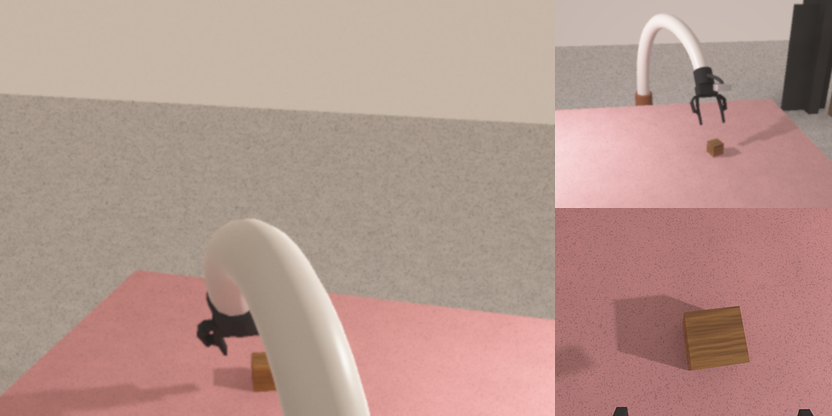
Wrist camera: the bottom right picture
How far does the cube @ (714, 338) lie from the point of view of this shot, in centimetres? 18.4
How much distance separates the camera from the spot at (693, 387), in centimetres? 21.7
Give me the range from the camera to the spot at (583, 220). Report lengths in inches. 9.7
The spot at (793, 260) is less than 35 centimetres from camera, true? yes
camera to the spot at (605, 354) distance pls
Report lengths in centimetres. 21.7
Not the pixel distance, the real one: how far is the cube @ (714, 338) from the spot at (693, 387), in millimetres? 60
